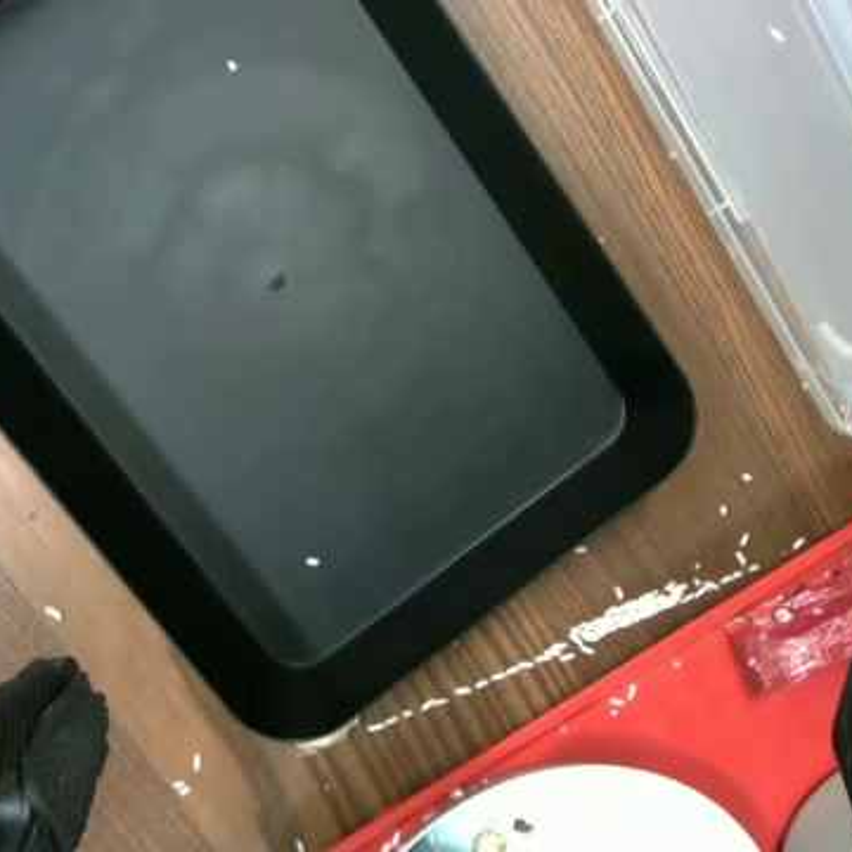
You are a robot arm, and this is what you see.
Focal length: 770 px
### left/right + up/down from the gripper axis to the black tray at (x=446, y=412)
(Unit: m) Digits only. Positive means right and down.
(-0.009, 0.052)

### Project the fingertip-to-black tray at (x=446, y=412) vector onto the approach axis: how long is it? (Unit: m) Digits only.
0.195

